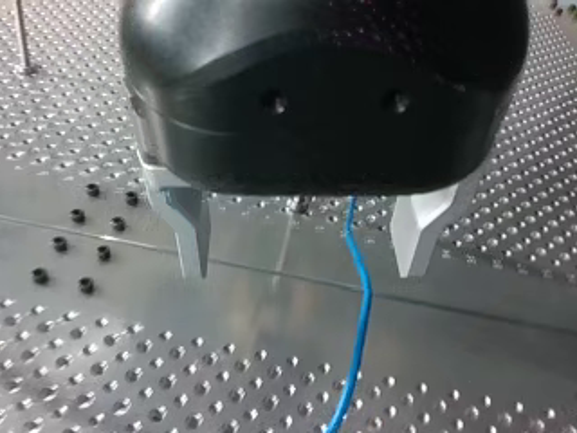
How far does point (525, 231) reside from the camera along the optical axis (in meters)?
0.47

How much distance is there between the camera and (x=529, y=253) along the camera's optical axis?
0.45 meters

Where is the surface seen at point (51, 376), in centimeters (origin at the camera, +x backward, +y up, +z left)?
(-29.7, -8.9, 13.2)

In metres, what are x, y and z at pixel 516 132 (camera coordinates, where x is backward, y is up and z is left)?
(-0.596, 0.088, -0.240)

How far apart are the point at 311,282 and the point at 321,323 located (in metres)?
0.04

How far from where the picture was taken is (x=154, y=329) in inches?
13.09

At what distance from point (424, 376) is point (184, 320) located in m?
0.15

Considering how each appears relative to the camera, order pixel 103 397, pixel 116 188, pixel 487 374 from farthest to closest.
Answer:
pixel 116 188, pixel 487 374, pixel 103 397

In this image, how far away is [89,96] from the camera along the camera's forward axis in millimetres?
513

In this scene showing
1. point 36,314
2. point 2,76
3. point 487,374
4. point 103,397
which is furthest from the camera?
point 2,76

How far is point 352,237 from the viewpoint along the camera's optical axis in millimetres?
429

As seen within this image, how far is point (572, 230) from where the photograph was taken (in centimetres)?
48.4

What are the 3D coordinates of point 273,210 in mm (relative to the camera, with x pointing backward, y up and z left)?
(-437, 5, 12)

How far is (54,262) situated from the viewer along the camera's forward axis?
35.9cm

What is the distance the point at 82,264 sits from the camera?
1.183 ft

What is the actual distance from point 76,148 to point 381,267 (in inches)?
10.51

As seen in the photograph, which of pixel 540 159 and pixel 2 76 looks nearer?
pixel 2 76

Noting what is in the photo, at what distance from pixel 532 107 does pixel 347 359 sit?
1.449 feet

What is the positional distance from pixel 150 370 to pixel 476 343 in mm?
214

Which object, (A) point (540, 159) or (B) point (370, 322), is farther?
(A) point (540, 159)

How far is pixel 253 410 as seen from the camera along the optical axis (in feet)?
1.00

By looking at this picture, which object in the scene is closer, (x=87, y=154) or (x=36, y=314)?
(x=36, y=314)

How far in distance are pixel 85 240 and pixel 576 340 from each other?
0.35 m
